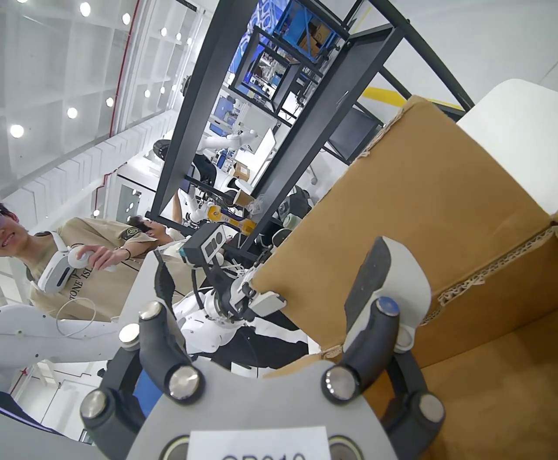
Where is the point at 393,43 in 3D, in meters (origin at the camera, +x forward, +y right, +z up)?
(0.397, 0.248, 0.367)

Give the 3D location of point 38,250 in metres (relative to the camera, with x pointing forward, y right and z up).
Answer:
(0.630, -0.742, -0.083)

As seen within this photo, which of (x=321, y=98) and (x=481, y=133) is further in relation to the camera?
(x=321, y=98)

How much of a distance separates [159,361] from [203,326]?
0.321 meters

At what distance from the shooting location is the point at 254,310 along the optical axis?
0.774ft

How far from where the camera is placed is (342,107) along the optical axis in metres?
0.471

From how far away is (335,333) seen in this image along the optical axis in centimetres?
23.4

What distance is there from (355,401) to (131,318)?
0.082 m

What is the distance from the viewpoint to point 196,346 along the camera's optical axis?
0.361m

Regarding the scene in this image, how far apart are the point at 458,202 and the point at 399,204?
4.2 centimetres

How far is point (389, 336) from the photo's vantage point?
0.063 metres

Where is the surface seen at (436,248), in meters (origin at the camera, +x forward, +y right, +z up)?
(0.168, 0.136, -0.020)

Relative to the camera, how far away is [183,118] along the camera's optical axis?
19.43 inches

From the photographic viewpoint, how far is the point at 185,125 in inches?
19.85

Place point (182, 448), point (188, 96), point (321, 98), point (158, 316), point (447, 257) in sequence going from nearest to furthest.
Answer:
point (182, 448), point (158, 316), point (447, 257), point (188, 96), point (321, 98)

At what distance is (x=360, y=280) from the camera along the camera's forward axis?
91 mm

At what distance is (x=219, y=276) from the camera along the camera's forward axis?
32.5cm

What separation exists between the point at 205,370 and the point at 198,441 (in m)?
0.017

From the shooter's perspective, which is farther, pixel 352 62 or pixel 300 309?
pixel 352 62

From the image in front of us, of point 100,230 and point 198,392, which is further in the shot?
point 100,230

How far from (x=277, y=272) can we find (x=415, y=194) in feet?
0.478

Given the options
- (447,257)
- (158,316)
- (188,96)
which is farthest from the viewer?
(188,96)

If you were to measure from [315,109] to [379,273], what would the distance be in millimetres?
679
